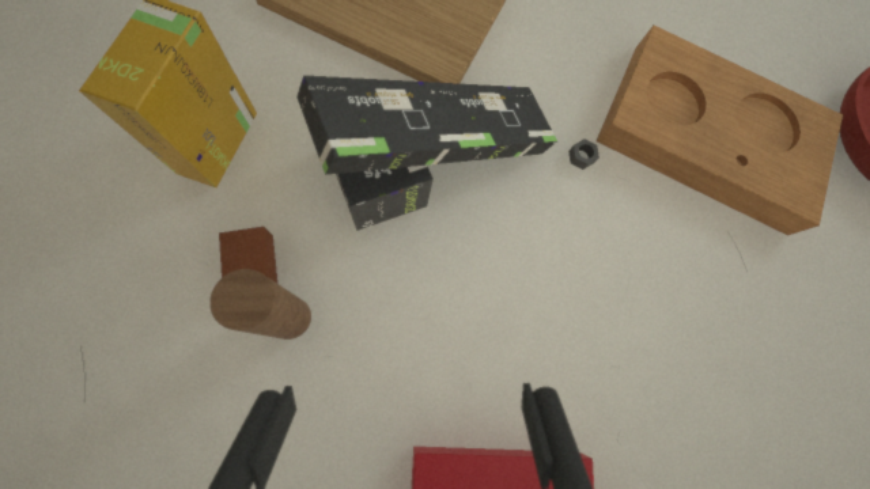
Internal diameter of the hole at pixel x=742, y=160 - 0.8 cm
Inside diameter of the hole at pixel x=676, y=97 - 4.1 cm
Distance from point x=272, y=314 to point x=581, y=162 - 20.5 cm
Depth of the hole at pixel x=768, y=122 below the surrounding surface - 0.5 cm
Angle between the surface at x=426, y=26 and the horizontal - 0 deg
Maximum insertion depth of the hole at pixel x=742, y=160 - 0.5 cm
